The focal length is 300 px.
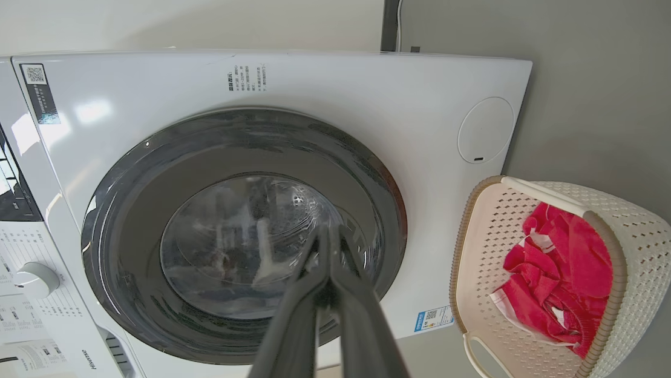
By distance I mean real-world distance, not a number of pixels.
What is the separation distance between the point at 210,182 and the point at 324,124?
0.568 feet

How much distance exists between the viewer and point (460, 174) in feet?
1.762

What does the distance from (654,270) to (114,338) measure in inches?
31.36

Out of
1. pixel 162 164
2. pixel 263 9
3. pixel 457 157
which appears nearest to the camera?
pixel 162 164

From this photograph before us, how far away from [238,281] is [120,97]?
33.4 cm

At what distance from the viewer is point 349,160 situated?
0.432 metres

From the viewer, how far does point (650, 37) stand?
34.5 cm

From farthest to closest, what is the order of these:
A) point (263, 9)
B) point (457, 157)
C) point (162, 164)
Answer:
1. point (263, 9)
2. point (457, 157)
3. point (162, 164)

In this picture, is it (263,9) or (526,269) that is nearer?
(526,269)

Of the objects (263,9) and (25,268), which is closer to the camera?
(25,268)

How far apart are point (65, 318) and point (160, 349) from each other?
0.167 metres

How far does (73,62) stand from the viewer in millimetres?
343

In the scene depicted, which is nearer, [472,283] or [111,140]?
[111,140]

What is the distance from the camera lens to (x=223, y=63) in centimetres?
38.1

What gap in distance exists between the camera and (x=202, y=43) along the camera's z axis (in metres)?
0.808

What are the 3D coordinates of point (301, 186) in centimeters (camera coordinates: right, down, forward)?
(-5.5, -0.4, 46.7)

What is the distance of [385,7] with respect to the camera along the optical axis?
88.4 centimetres

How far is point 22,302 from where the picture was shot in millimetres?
469

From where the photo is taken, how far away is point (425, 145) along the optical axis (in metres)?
0.492

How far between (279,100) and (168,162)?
0.542 feet

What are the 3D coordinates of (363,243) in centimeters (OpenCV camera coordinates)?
(4.7, 9.4, 50.7)

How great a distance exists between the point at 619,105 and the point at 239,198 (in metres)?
0.534

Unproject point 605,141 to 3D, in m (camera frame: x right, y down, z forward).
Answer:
(0.366, -0.064, 0.408)
